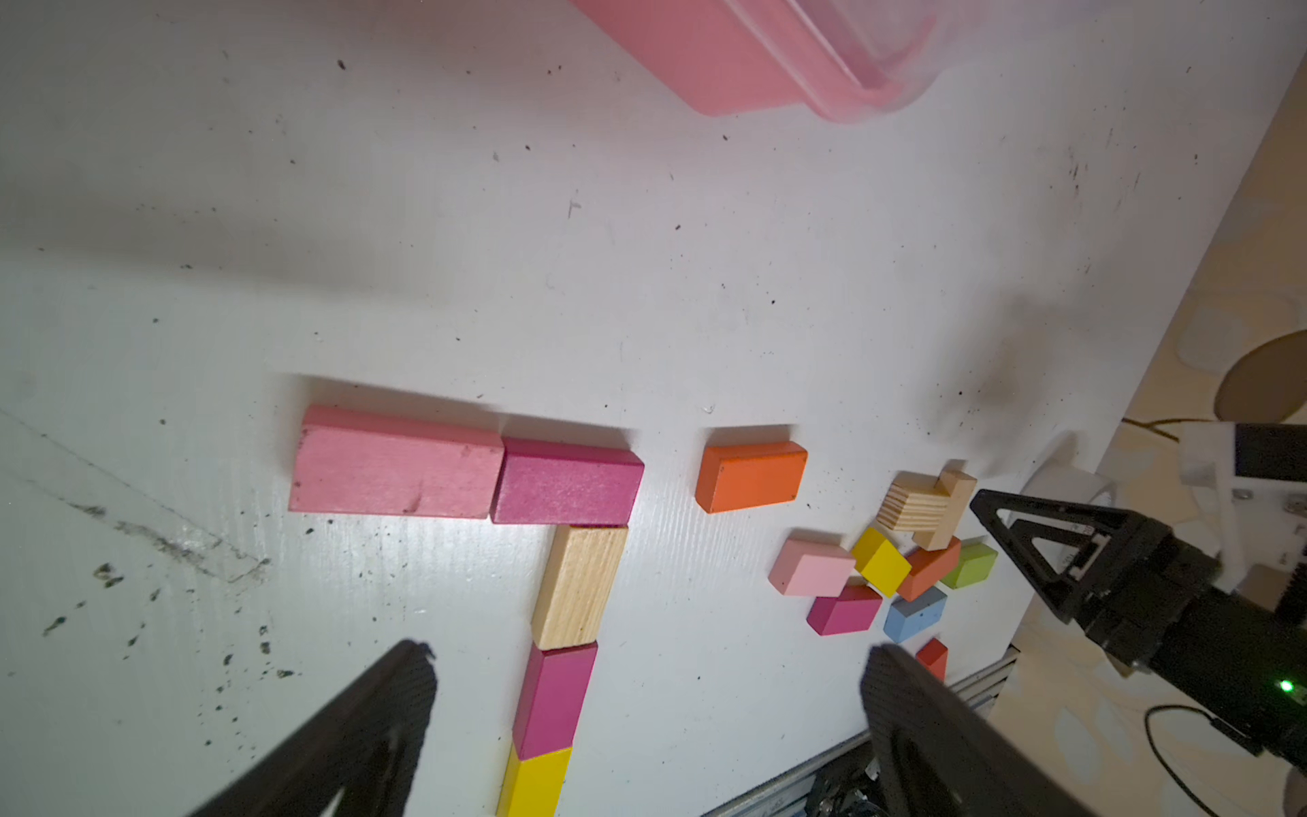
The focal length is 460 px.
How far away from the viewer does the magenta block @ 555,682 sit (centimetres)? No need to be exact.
22 centimetres.

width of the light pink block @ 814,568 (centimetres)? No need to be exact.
3 centimetres.

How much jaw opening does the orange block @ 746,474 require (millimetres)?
32 millimetres.

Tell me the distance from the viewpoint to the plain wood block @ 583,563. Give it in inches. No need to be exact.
8 inches.

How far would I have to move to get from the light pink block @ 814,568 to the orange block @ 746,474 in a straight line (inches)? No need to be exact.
4 inches.

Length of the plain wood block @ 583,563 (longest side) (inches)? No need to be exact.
2 inches.

